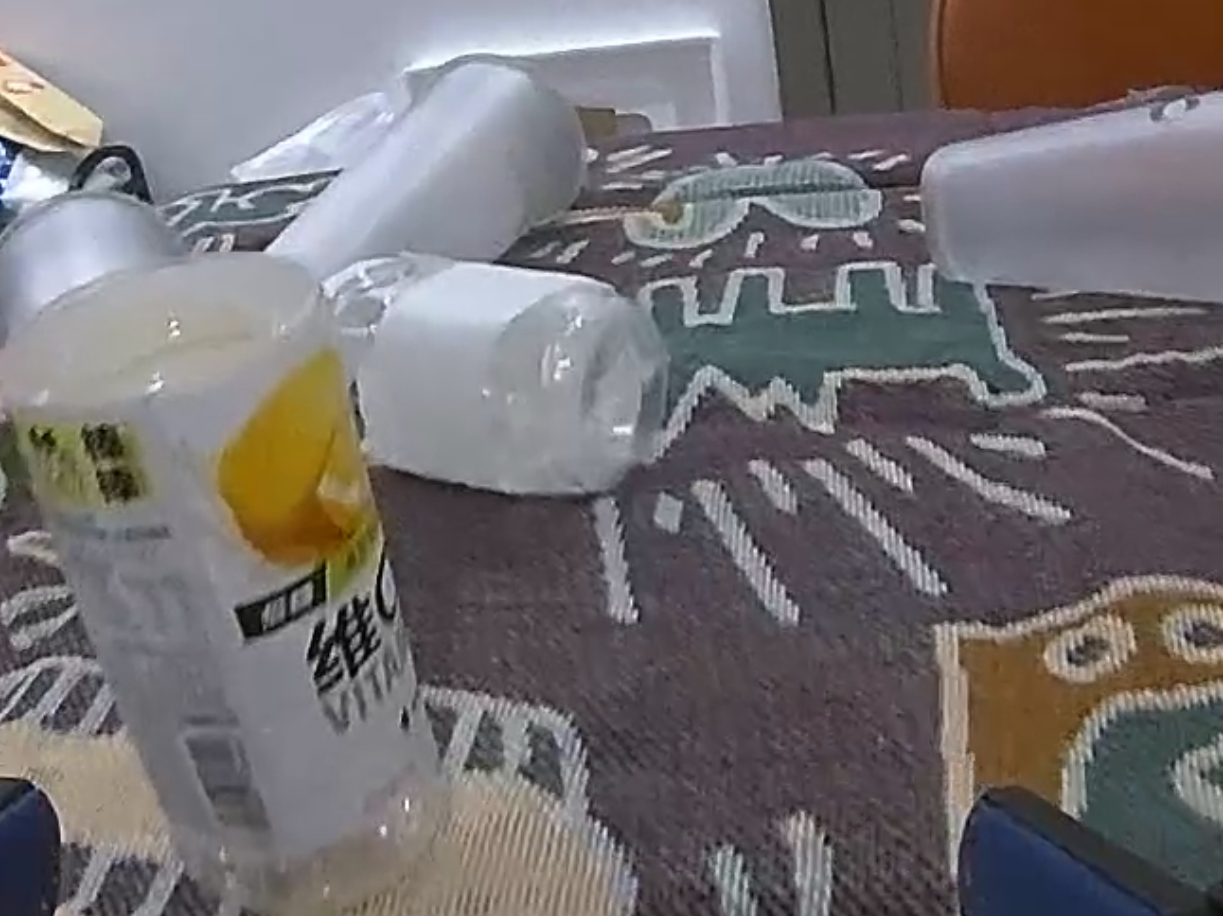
### Hooking the lemon-label cup seen at 180,407 and towing it leftward across the picture would take it which way, toward the centre or away from the centre?
away from the centre

### To keep the frosted cup seen at 1222,193 from colliding with the lemon-label cup seen at 180,407, which sideways direction in the image should it not be moved, left or right?
left

### If this photo were printed as a transparency, would the frosted cup seen at 1222,193 appear on the right or left when viewed face-down?
left

### If the camera faces along -z, as in OpenGL, which would have the larger z coordinate, the lemon-label cup seen at 180,407 or the frosted cup seen at 1222,193?
the lemon-label cup

### Suppose a person claims the frosted cup seen at 1222,193 is closer to the lens than the lemon-label cup seen at 180,407. Is that person wrong or right?
wrong

